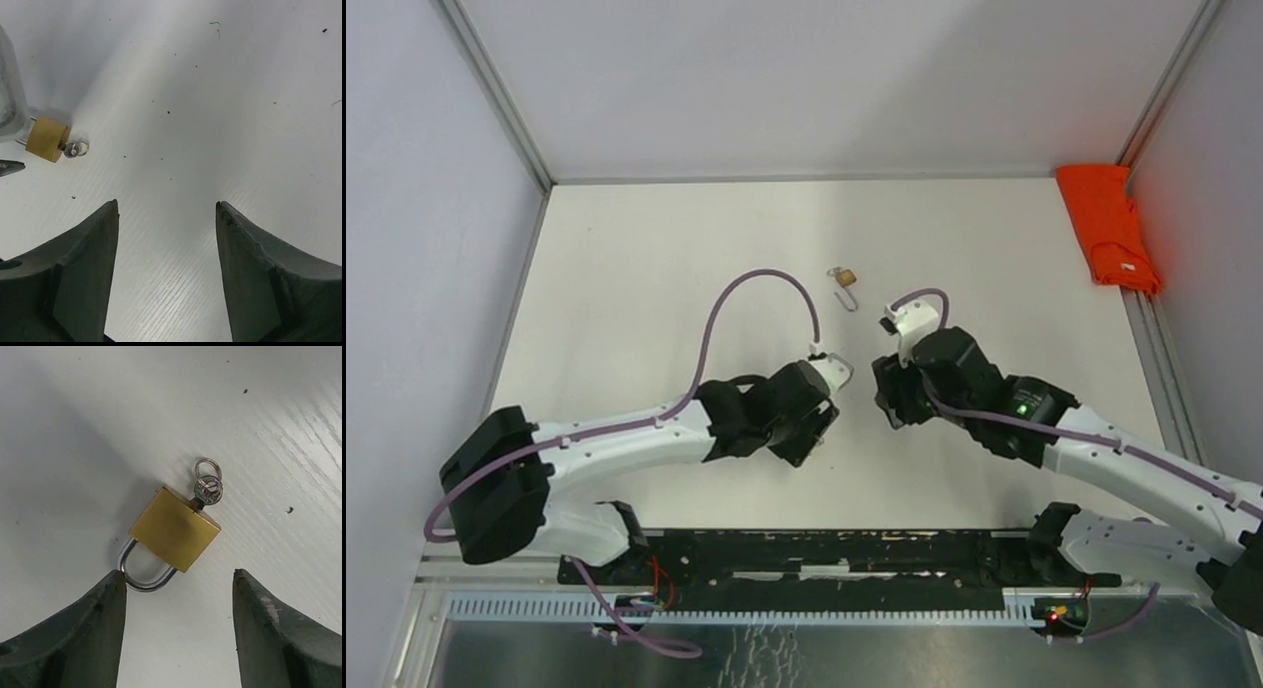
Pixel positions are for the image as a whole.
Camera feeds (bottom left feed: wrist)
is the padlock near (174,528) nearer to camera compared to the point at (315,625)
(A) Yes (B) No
B
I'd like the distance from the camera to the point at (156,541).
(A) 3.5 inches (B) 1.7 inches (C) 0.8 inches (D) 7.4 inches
D
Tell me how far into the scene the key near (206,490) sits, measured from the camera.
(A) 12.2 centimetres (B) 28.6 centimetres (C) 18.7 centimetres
C
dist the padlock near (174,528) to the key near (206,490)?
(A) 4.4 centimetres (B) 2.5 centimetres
B
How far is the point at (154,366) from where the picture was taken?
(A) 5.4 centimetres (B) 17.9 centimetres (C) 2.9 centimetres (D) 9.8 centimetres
B
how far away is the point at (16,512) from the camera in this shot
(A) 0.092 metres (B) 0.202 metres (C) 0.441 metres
B
